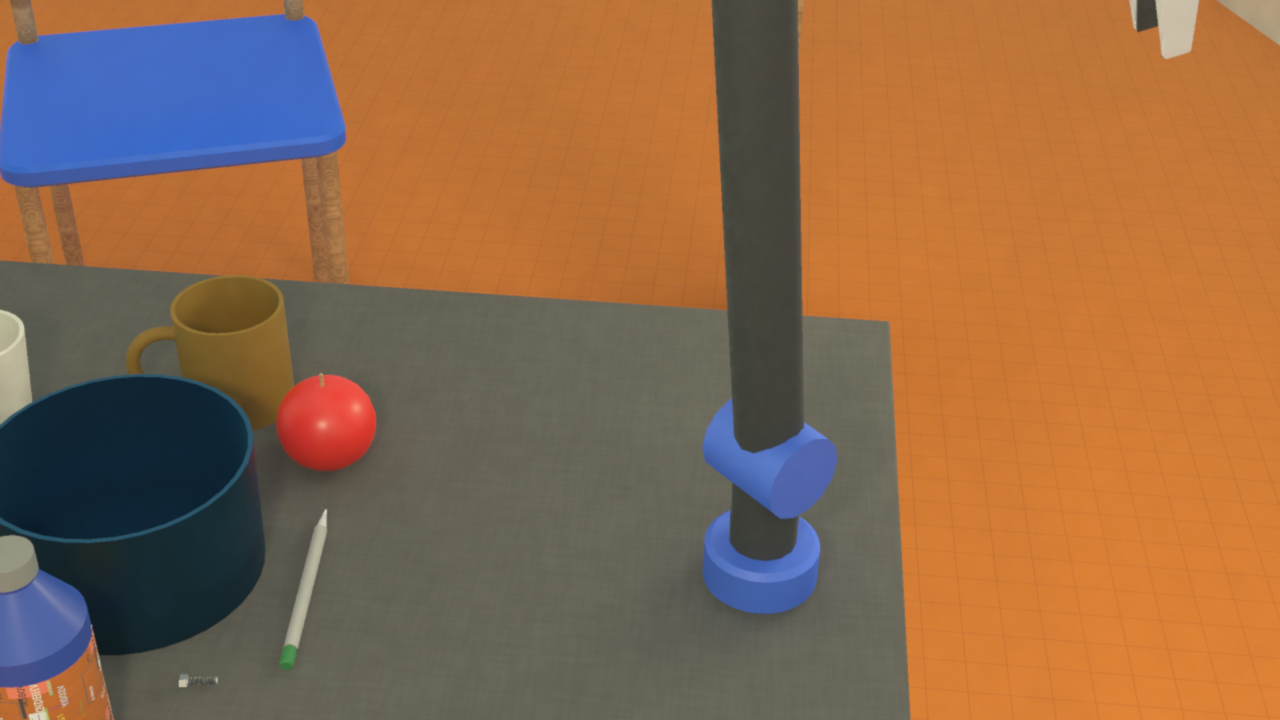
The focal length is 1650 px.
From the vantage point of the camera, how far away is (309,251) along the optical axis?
9.169ft

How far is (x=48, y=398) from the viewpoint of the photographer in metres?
1.080

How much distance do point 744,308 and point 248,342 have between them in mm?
410

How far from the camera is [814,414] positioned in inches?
48.79

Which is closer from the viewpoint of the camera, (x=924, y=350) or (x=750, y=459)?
(x=750, y=459)

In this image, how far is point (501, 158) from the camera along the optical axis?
3.079m

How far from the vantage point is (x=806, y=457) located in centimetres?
100.1

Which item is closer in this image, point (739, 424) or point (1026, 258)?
point (739, 424)

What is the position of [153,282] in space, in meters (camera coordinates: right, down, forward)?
(-0.405, -0.065, 1.371)

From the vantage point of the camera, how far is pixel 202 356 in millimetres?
1169

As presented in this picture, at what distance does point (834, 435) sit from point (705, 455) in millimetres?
208

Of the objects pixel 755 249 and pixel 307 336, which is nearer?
pixel 755 249

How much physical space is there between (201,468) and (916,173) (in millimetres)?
2136

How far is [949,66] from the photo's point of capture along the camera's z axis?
345.0 cm

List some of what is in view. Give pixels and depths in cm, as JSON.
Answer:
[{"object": "mug", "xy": [233, 355], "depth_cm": 116.8}, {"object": "bolt", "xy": [195, 681], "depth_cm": 99.7}]

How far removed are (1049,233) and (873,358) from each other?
169.5cm

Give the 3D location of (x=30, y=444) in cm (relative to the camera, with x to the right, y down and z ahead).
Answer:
(-40.0, 5.5, 108.1)

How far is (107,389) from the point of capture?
3.610 feet
